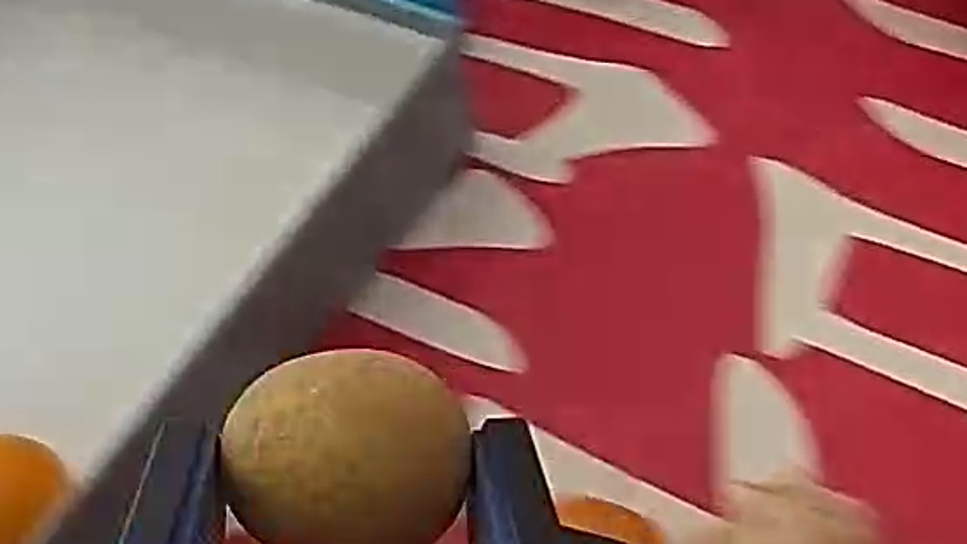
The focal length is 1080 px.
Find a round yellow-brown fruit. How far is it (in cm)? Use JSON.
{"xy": [349, 450], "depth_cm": 10.8}
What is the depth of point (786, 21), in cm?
26.5
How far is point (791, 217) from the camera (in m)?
0.22
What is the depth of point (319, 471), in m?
0.11
